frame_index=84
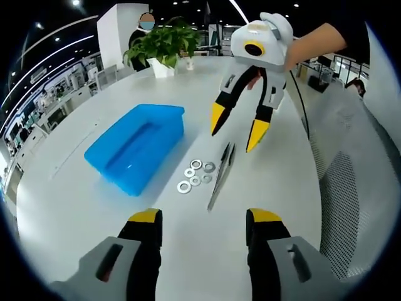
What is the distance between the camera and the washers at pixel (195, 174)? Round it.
about 0.19 m
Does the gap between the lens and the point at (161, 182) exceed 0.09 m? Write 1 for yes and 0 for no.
1
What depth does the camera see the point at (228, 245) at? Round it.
about 0.12 m
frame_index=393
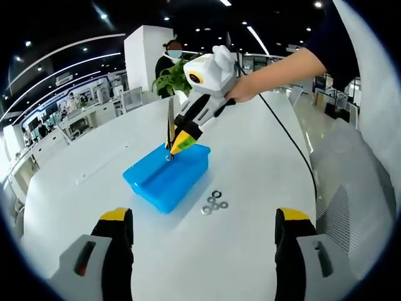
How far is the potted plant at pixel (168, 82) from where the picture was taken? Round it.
about 0.61 m
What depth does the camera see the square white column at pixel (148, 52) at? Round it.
about 2.23 m
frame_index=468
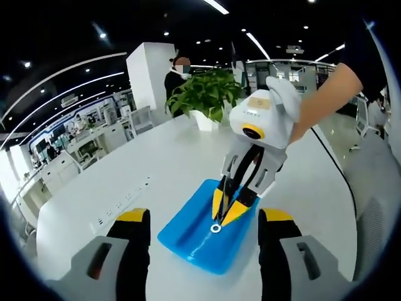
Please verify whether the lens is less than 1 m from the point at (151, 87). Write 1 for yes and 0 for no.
0
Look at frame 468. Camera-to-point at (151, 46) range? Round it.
about 2.27 m
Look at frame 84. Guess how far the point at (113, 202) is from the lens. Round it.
about 0.15 m
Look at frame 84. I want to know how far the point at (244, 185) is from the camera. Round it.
about 0.17 m
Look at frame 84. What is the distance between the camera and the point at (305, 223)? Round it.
about 0.12 m
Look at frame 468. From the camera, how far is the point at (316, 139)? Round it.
about 0.41 m
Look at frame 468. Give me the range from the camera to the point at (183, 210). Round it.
about 0.22 m
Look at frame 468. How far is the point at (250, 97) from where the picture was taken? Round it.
about 0.13 m
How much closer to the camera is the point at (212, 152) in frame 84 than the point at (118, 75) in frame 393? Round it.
3.74 m
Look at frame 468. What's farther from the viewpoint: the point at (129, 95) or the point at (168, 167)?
the point at (129, 95)
